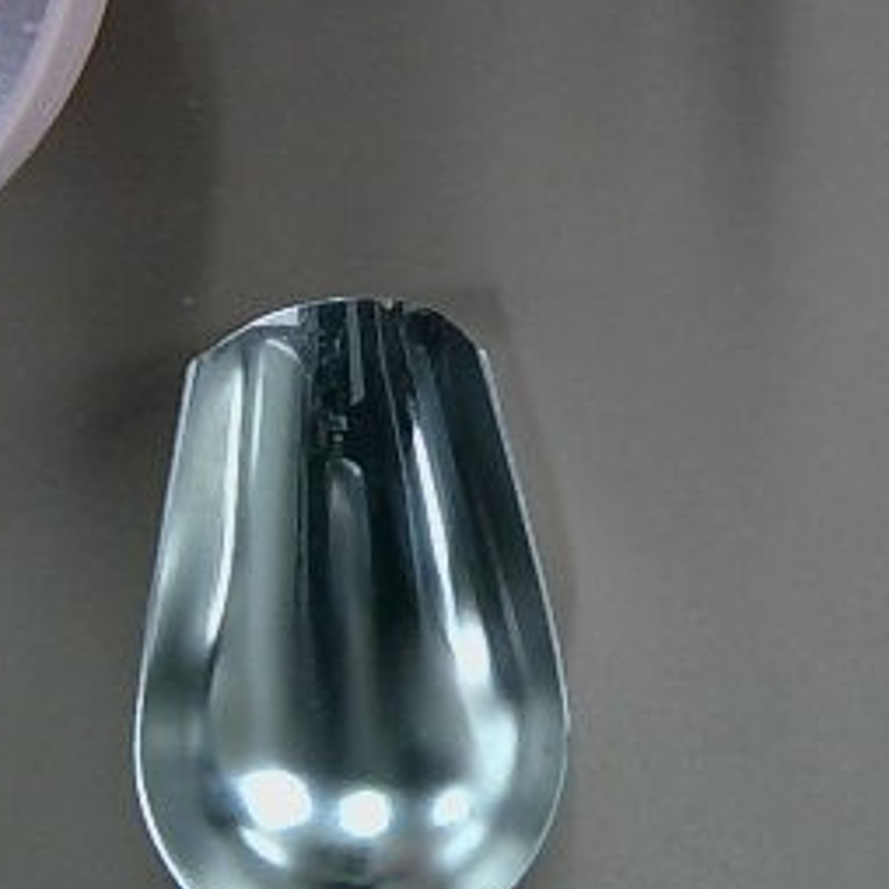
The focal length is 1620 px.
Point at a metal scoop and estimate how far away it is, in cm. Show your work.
Location: (355, 708)
Edge pixels: (138, 757), (565, 757)
Size in pixels = 565 - 138 = 427 px
Actual size ~ 9.6 cm
Distance from the camera = focal length * actual size / size in pixels = 1620 * 9.6 / 427 = 36.4 cm
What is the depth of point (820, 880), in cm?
40.3
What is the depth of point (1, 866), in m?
0.406
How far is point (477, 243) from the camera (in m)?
0.389
